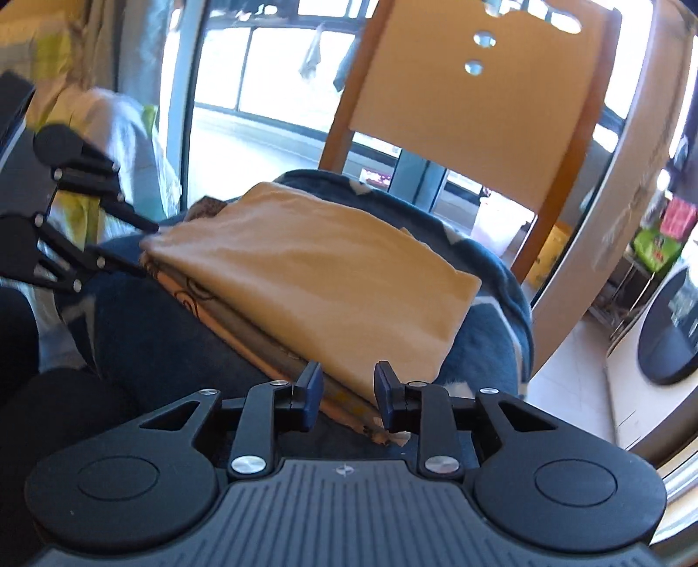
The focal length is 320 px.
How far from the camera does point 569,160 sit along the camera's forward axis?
0.341 meters

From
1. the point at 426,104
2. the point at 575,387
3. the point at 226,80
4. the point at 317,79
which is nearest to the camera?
the point at 426,104

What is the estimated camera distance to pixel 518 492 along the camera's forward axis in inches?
1.78

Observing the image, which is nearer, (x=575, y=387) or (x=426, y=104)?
(x=426, y=104)

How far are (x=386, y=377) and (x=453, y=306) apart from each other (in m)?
0.175

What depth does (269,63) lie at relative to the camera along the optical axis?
2140 mm

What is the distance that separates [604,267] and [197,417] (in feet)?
1.911

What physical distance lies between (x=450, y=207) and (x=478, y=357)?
1.879m

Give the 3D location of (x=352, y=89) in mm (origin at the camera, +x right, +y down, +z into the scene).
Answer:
(10, -340, 462)

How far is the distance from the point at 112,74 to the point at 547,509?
1031mm

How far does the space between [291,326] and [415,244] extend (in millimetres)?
150

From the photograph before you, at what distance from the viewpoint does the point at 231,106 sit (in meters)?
2.459

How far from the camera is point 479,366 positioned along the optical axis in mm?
287

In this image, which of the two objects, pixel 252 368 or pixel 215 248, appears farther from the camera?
pixel 215 248

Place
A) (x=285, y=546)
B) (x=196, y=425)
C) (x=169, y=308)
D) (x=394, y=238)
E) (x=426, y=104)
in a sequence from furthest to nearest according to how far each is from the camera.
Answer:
1. (x=426, y=104)
2. (x=394, y=238)
3. (x=169, y=308)
4. (x=196, y=425)
5. (x=285, y=546)

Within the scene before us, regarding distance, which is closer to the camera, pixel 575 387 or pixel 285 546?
pixel 285 546

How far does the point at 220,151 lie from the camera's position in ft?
6.938

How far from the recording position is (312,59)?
1.996 meters

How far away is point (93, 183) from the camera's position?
7.54 inches

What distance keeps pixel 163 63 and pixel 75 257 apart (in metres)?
0.707

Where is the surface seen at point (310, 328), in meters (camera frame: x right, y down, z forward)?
(-0.024, 0.022, 0.219)

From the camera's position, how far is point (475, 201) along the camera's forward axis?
1.877 m

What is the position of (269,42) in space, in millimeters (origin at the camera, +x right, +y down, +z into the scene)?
(-634, -2086, 2038)
